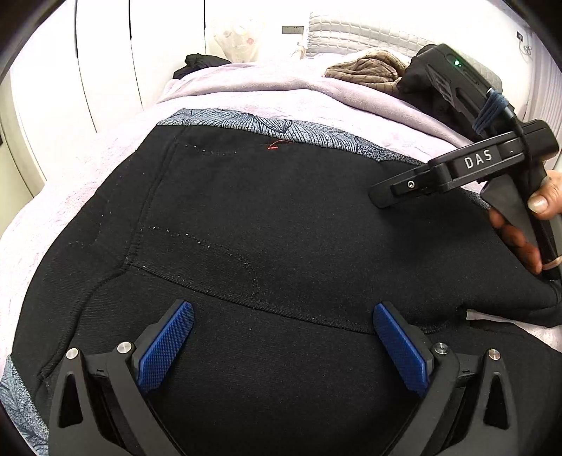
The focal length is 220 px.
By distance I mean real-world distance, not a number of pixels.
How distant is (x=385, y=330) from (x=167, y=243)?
5.03 inches

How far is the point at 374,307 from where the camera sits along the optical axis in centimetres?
10.2

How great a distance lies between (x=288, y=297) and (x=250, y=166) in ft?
0.33

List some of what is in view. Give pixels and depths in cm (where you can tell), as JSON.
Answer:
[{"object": "black pants", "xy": [266, 224], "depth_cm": 12.6}, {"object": "quilted headboard", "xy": [369, 31]}, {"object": "brown garment", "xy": [365, 70], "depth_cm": 33.0}, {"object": "lilac blanket", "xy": [249, 83], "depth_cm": 32.9}]

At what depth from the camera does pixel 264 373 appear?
0.08 meters

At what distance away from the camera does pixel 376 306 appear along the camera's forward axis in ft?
0.32

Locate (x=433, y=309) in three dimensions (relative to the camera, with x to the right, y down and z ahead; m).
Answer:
(0.088, 0.041, 0.098)

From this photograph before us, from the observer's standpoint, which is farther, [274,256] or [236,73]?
[236,73]

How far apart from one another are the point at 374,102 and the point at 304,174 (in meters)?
0.28

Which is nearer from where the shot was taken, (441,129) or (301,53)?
(441,129)

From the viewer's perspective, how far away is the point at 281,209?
13.3 cm

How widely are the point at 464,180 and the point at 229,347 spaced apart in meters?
0.16

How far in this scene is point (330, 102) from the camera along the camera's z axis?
0.28 meters

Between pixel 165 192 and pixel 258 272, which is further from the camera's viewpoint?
pixel 165 192

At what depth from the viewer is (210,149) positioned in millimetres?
167

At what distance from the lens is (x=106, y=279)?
10.0 cm

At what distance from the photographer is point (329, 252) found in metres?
0.12

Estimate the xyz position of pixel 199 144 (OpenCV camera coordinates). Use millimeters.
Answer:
(-73, -84, 169)
